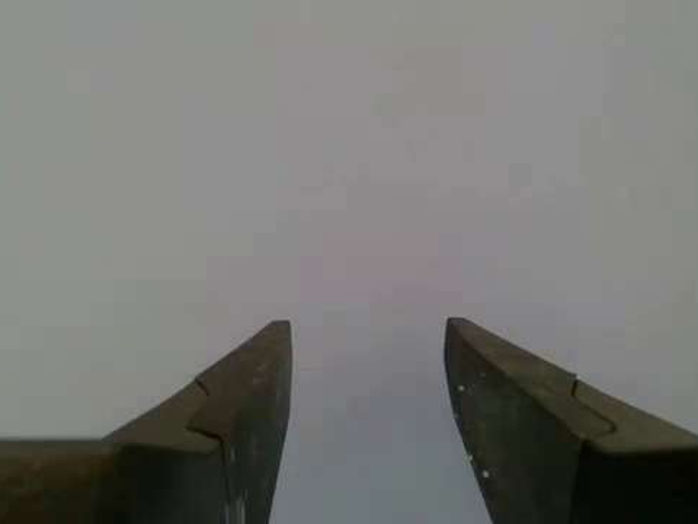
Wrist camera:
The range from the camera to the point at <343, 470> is 5.1 inches.
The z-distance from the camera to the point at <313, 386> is 5.4 inches.
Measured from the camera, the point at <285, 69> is 7.0 inches away.
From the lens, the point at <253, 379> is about 2.9 inches away.
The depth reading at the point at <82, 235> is 6.4 inches.
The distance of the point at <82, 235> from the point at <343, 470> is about 4.7 inches.
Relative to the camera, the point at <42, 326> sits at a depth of 6.0 inches.
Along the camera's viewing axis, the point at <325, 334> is 5.7 inches out.
